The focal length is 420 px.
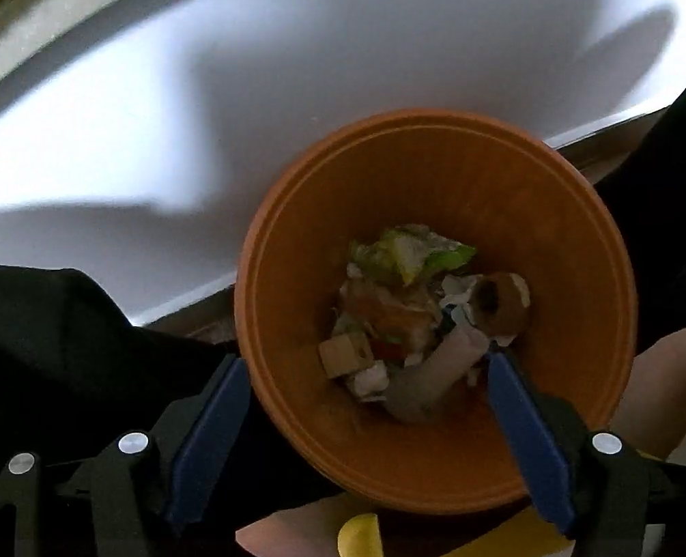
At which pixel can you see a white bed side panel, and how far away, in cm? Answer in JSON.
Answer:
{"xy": [300, 38], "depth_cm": 16.0}

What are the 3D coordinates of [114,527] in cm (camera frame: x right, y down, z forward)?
(-3.5, 3.8, 4.9)

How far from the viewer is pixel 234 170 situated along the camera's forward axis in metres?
0.240

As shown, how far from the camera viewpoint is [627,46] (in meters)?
0.252

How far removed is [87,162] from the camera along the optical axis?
0.563ft

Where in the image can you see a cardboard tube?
(498, 301)

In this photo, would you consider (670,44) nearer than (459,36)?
No

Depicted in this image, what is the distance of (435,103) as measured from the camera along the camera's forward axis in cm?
25.8

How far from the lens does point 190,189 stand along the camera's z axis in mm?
237

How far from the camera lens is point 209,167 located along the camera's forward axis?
226 mm

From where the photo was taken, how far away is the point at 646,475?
5.4cm

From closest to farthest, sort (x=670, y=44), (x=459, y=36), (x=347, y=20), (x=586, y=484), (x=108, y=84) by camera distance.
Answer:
(x=586, y=484) → (x=108, y=84) → (x=347, y=20) → (x=459, y=36) → (x=670, y=44)

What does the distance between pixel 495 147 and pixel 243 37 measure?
174 mm

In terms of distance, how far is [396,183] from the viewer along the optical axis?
1.019 feet

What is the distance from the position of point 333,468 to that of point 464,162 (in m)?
0.214

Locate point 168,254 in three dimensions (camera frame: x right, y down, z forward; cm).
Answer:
(-13.5, -1.7, 30.6)

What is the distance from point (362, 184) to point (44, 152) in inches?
8.26

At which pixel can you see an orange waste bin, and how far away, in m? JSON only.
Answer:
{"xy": [437, 134], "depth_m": 0.250}

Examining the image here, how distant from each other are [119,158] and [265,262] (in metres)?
0.102

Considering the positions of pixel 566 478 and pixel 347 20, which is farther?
pixel 347 20
